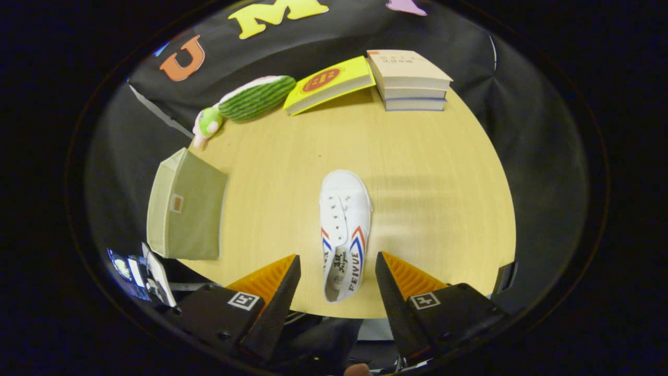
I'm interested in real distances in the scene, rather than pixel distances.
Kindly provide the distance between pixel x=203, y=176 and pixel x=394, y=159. Around 44.7 cm
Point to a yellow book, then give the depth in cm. x=330, y=84, 33.4 cm
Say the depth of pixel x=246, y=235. Around 33.3 cm
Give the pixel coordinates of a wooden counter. x=428, y=198
